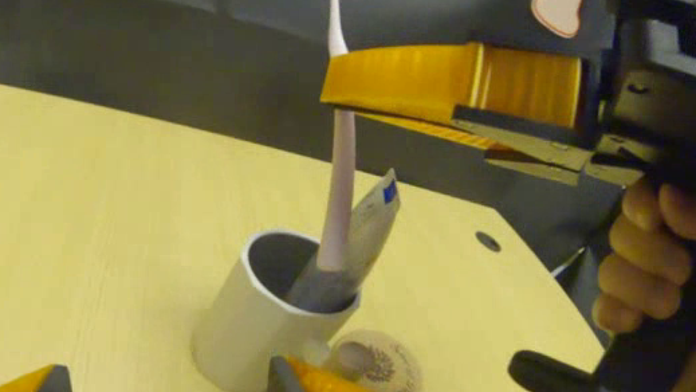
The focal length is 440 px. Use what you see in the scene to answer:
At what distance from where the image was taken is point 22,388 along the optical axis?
0.094 metres

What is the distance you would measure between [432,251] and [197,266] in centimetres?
37.8

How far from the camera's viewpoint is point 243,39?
57.7 cm

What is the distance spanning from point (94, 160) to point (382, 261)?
38.8cm

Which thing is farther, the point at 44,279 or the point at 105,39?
the point at 105,39

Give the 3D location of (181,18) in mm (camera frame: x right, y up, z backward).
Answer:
(-217, 291, -530)

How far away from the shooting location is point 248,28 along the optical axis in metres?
0.570

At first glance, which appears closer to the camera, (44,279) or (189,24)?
(44,279)

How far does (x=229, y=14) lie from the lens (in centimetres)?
55.0

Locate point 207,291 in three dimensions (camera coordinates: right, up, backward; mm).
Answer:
(-121, -98, -359)

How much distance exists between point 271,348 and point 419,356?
232 millimetres

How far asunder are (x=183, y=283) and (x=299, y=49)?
1.420ft

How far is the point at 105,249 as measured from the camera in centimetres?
33.3

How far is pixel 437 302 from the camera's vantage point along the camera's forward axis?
20.83 inches

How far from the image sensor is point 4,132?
15.38 inches

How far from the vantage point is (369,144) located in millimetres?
746

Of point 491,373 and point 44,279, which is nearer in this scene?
point 44,279
